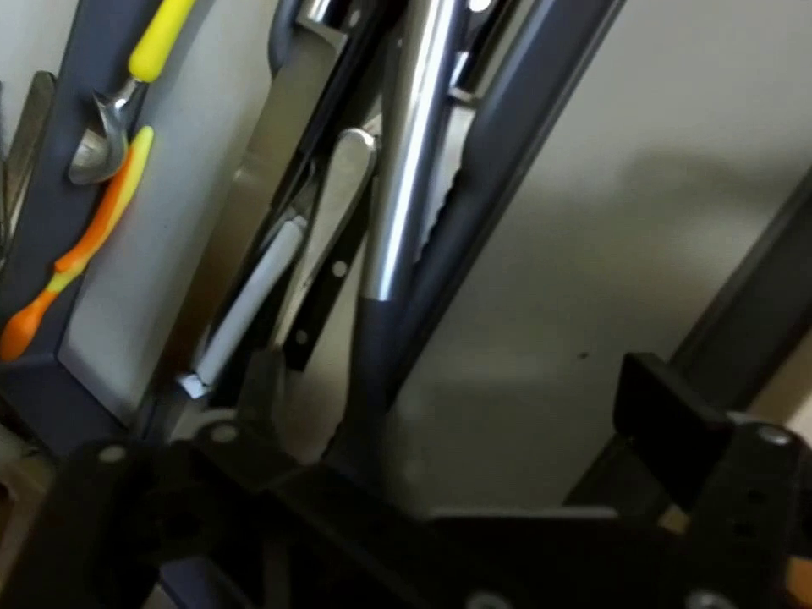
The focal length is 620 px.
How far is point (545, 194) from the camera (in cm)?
25.1
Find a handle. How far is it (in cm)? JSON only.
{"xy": [24, 324], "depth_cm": 37.6}
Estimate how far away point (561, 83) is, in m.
0.240
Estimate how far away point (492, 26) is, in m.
0.238
